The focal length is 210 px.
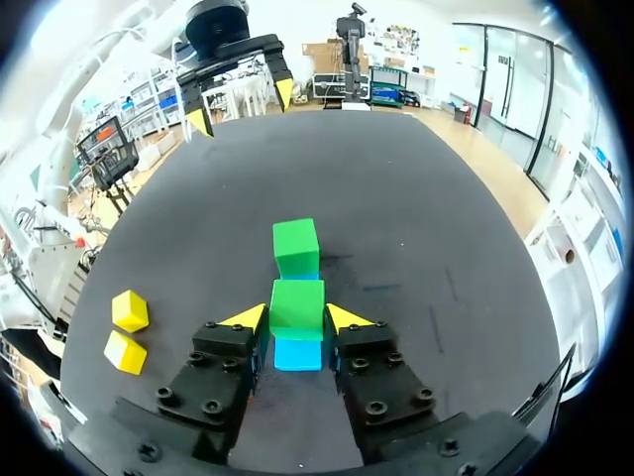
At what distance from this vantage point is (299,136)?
0.401 m

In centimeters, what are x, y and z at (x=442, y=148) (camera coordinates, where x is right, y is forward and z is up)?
(29.7, 35.3, 17.8)

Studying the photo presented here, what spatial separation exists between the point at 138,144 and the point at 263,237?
14.228 ft

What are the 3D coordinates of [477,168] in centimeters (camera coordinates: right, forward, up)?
(194.7, 166.3, 70.8)

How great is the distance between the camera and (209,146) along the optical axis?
1.387 ft

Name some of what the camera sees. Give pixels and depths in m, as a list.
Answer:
- green cube (298, 308): 0.105 m

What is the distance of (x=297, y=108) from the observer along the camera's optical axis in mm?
2963

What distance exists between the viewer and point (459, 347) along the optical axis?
0.399 feet

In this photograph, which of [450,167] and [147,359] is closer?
[147,359]

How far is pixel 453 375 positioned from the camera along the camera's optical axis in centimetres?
10.6

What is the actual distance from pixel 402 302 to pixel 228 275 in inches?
6.51

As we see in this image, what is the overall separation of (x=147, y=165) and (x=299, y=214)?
2.993m

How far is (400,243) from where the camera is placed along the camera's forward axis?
0.669ft

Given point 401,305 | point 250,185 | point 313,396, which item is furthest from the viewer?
point 250,185

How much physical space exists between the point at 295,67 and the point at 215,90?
200.1 cm

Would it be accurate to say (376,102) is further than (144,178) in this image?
Yes

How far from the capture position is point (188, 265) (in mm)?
206

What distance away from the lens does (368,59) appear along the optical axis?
2494mm
